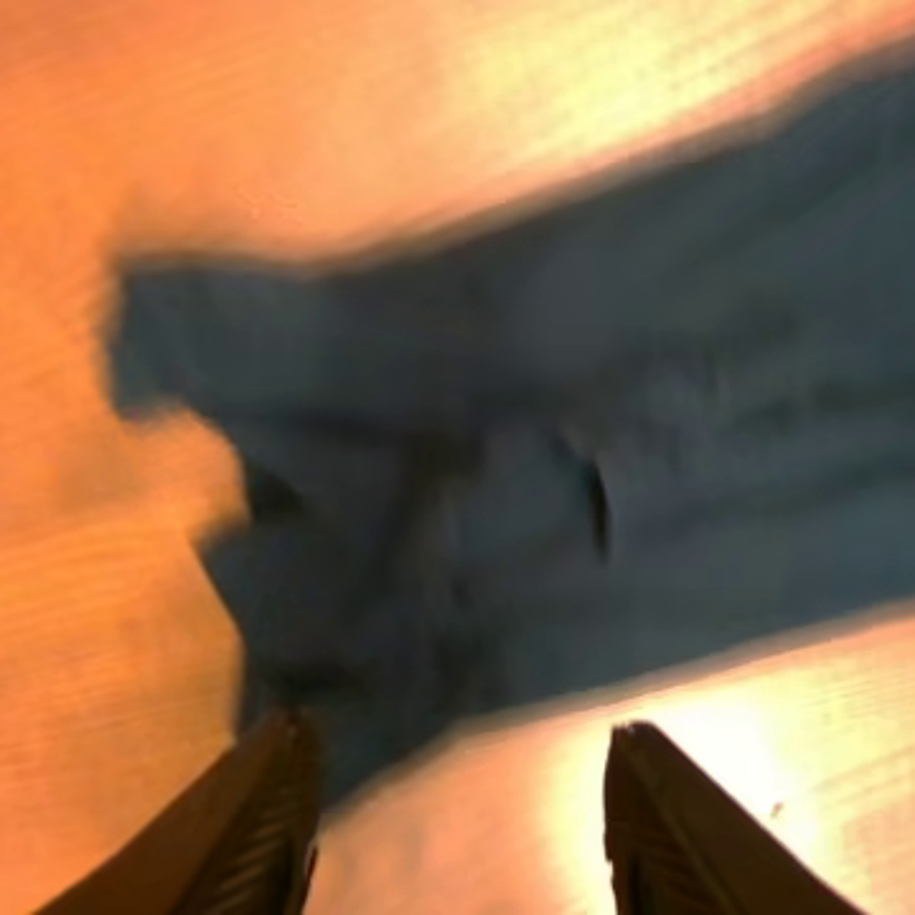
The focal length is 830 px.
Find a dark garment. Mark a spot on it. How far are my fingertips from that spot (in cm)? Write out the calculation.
Where the fingertips would meet: pixel (460, 751), depth ≈ 9.5 cm
Dark garment: pixel (852, 367), depth ≈ 30.0 cm
Forward = object depth − fingertip depth = 30.0 − 9.5 = 20.5 cm
Right of the fingertips ≈ 14.1 cm
Down from the fingertips ≈ -6.7 cm
Distance = √(forward² + right² + down²) = √(20.5² + 14.1² + (-6.7)²) = 25.8 cm
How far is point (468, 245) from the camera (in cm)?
30.0
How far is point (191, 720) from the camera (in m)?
0.333
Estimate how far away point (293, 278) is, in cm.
30.4
